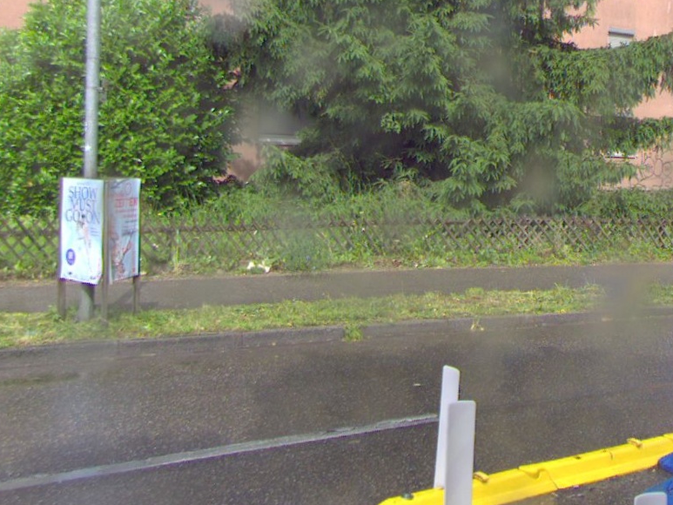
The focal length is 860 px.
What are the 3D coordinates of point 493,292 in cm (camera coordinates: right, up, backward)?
(174, -43, -939)

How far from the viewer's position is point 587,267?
1161 cm

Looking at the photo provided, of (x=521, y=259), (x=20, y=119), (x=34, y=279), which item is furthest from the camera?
(x=20, y=119)

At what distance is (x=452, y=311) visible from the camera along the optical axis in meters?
8.37

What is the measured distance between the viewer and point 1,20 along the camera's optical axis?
780 inches

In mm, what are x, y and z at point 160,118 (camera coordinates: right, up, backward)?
(-3157, 2334, -15709)

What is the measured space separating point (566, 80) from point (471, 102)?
216 cm

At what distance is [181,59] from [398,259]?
21.0 feet

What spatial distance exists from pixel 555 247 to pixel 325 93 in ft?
16.3

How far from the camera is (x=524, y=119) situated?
1339 centimetres

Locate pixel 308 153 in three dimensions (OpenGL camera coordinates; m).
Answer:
(-0.54, 1.94, -17.55)

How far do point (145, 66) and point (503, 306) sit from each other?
9.74m

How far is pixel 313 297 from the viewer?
8.92 metres

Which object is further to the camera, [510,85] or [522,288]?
[510,85]

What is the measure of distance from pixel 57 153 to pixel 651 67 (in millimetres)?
10570

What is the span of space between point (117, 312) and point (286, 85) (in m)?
7.74

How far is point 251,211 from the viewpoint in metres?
12.3

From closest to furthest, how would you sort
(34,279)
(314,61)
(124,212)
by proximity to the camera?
(124,212) < (34,279) < (314,61)

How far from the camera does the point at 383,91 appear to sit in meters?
14.1

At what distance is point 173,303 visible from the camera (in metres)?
8.34

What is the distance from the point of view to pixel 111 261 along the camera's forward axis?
7.49 meters

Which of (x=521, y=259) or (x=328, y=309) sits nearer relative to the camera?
(x=328, y=309)

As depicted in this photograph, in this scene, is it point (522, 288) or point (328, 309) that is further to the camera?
point (522, 288)
